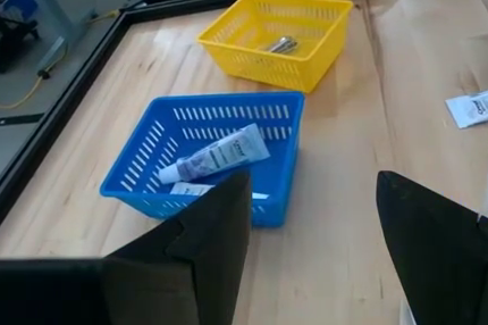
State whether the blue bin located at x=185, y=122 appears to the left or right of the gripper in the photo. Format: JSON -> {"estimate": "left"}
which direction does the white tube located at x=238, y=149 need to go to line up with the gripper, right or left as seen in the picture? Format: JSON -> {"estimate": "right"}
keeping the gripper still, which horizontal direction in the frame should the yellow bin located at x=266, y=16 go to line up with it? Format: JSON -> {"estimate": "right"}
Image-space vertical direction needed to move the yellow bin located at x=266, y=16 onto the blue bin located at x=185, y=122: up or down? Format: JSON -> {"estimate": "down"}
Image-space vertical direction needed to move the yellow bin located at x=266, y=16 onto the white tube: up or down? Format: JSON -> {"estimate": "down"}
